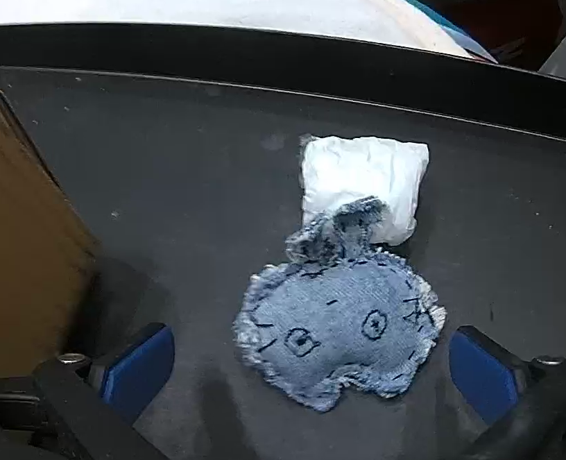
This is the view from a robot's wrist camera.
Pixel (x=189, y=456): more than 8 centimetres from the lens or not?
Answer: yep
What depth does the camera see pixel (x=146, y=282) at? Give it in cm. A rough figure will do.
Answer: roughly 20 centimetres
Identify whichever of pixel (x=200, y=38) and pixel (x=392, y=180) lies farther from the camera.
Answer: pixel (x=200, y=38)
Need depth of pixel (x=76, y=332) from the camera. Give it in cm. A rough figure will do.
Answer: roughly 19 centimetres
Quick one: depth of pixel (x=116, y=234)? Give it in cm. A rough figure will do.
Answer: roughly 21 centimetres
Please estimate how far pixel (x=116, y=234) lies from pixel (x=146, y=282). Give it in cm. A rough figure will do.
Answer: roughly 3 centimetres
